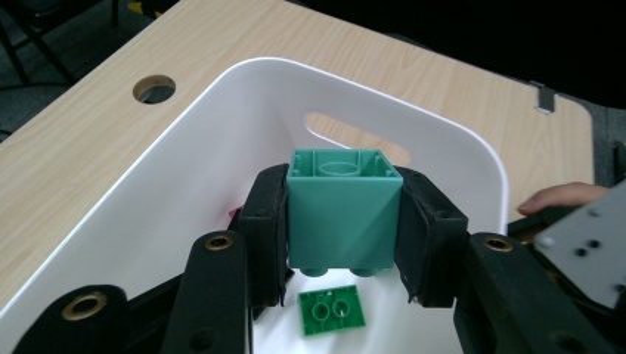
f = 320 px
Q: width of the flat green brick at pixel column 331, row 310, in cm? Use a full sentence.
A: Side to side, the width of the flat green brick at pixel column 331, row 310 is about 2.9 cm.
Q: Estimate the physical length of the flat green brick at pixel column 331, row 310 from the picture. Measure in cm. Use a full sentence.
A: Judging from the image, the flat green brick at pixel column 331, row 310 is about 4.5 cm long.
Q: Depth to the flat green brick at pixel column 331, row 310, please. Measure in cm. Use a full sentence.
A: The flat green brick at pixel column 331, row 310 lies at roughly 24.8 cm from the camera.
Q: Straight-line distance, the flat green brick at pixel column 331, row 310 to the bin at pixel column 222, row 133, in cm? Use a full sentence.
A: Measured in 3D, the distance from the flat green brick at pixel column 331, row 310 to the bin at pixel column 222, row 133 is 15.7 cm.
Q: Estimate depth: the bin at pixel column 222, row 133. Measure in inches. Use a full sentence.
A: Looking through the camera, the bin at pixel column 222, row 133 is about 8.8 in away.
